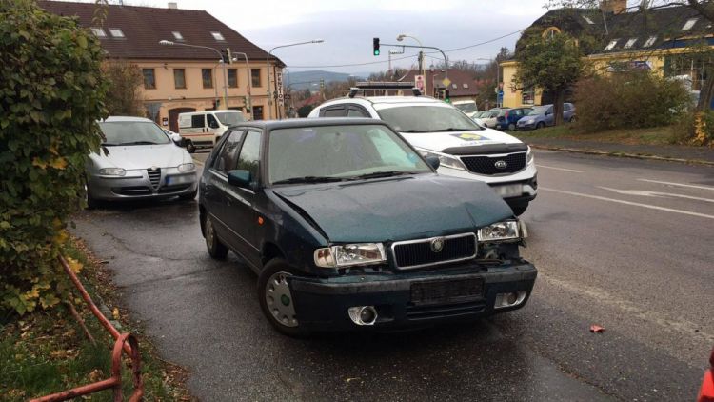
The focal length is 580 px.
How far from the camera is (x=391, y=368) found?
3.77m

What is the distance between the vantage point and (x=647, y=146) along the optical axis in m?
18.8

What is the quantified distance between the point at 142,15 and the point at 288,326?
56.1 meters

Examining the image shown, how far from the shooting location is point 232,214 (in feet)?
17.7

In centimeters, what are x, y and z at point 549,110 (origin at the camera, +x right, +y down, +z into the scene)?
(1151, -543, 3444)

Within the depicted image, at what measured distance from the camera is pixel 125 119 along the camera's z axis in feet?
38.1

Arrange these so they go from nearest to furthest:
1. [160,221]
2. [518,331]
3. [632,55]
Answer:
[518,331] < [160,221] < [632,55]

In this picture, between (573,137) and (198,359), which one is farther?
(573,137)

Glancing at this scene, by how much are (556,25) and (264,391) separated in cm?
5667

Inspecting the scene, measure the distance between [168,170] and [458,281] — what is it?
7.80 meters

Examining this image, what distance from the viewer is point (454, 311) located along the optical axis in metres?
3.72

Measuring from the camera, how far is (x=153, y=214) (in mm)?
9859

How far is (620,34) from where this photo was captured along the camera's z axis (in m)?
20.1

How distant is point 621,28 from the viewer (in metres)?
20.2

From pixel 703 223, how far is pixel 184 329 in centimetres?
683

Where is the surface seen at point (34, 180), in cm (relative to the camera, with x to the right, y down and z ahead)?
(-222, -14, 398)

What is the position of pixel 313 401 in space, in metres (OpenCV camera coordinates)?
(-0.25, 1.18, 3.39)

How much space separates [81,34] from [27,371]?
2.36 metres

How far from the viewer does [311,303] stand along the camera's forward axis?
12.1ft

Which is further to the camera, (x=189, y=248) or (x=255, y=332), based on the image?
(x=189, y=248)

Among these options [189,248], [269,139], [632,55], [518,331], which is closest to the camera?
[518,331]

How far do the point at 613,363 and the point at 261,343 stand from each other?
7.95 feet

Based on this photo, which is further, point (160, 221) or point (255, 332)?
point (160, 221)
